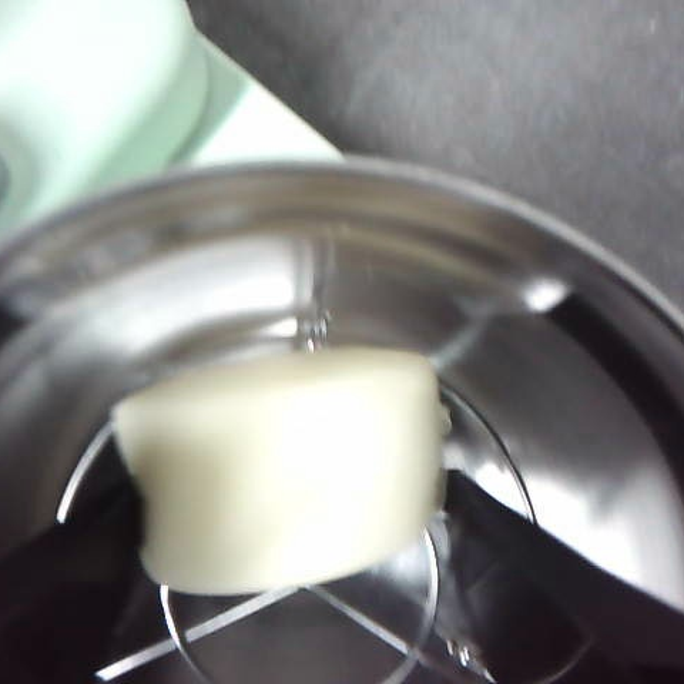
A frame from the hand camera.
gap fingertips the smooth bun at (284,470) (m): 0.026
